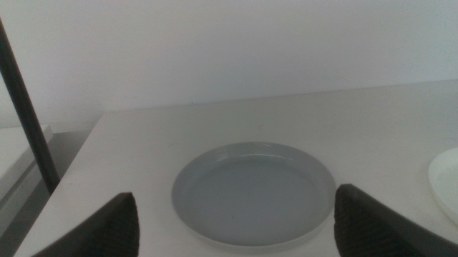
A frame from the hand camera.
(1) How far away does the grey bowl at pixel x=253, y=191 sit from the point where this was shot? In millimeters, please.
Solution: 389
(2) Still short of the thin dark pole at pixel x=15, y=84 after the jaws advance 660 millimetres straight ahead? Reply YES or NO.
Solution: NO
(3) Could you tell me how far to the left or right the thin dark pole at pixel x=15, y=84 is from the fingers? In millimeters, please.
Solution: left by 250
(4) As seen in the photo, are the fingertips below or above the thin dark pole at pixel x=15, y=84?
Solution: below
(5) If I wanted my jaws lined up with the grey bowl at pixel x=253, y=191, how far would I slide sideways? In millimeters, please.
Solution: right by 25
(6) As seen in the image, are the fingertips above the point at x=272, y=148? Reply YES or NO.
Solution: NO
